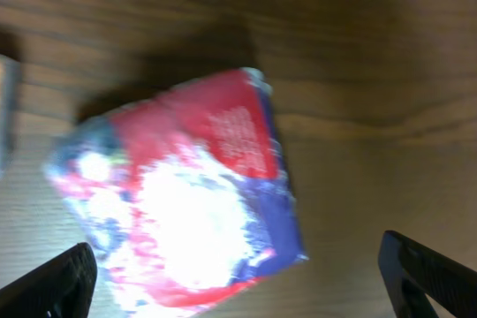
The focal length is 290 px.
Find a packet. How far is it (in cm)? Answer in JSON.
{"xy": [166, 173], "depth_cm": 14.7}
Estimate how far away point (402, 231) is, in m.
0.28
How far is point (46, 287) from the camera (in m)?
0.07
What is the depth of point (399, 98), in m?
0.25
